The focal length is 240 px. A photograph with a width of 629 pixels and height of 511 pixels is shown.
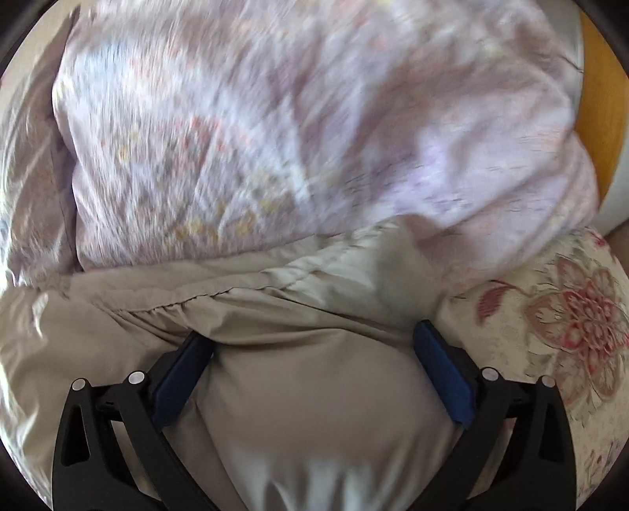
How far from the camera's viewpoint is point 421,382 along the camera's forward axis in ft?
0.27

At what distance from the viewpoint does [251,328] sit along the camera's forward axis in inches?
3.79

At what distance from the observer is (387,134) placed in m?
0.07

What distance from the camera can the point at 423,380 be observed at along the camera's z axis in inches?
3.31

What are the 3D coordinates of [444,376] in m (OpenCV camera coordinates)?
(0.048, 0.044, 0.070)

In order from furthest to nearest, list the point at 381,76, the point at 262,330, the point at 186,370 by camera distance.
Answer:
the point at 262,330
the point at 186,370
the point at 381,76

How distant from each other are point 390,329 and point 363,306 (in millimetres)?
19

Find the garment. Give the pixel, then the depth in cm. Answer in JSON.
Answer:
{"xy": [315, 393], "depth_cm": 8.3}

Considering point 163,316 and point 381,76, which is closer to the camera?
point 381,76

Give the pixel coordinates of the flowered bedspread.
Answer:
(570,326)

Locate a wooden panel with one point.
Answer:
[602,98]

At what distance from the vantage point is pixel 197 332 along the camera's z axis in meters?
0.09

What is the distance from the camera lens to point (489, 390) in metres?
0.05

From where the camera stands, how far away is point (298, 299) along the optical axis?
0.10 meters

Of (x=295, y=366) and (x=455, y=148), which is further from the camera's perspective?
(x=295, y=366)

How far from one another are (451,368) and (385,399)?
0.03 metres

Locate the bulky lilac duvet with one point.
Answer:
(295, 130)

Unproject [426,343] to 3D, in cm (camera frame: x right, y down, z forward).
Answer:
(4.6, 3.6, 8.7)

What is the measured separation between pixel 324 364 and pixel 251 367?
30 millimetres

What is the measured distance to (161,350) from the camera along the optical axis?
0.295 ft

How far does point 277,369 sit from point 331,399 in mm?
25
